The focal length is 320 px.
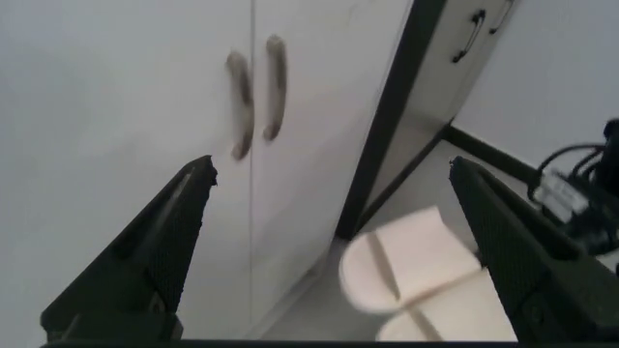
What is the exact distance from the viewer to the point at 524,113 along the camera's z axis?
4.162 ft

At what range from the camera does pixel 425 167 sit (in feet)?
4.522

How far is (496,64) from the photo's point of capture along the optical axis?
1.218 meters

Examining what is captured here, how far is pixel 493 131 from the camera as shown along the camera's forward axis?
4.463 ft

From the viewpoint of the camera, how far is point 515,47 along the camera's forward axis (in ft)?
3.782

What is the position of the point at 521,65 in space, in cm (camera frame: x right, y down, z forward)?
(82.6, -43.8, 117.8)

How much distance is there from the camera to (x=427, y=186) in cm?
130.1

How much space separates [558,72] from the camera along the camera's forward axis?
1.104 metres

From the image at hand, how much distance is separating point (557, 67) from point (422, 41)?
88.1 cm

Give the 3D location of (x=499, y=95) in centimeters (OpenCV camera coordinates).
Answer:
(79.8, -34.9, 127.5)

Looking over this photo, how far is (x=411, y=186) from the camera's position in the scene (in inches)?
51.61

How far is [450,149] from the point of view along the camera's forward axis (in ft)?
4.763

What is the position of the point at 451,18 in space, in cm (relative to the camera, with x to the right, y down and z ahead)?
(29.4, -32.6, 62.6)
